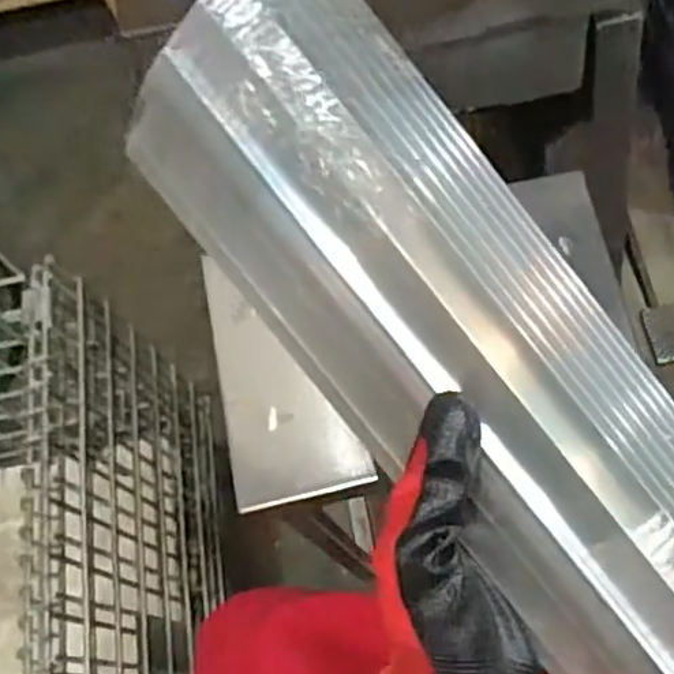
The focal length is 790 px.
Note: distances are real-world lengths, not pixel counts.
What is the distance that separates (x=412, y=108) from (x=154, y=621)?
2.115ft

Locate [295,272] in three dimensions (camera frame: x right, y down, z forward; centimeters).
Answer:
(-1.3, -2.2, 30.6)

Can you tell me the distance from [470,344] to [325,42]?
11.4cm

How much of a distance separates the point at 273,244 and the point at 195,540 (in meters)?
0.715

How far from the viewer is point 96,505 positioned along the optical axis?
31.17 inches

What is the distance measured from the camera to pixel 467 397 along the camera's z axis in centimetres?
27.9

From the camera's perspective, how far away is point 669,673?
0.252 meters

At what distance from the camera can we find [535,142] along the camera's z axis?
811mm

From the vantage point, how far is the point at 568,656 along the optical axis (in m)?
0.280

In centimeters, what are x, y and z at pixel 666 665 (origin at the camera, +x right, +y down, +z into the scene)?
(11.6, 11.6, 25.2)

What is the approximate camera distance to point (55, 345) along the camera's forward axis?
2.645 ft

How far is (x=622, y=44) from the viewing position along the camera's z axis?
739 mm

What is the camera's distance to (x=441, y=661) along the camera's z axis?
274 millimetres

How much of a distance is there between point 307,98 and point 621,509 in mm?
172

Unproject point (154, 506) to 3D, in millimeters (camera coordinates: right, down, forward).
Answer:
(-193, 190, 903)

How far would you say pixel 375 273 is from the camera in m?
0.281
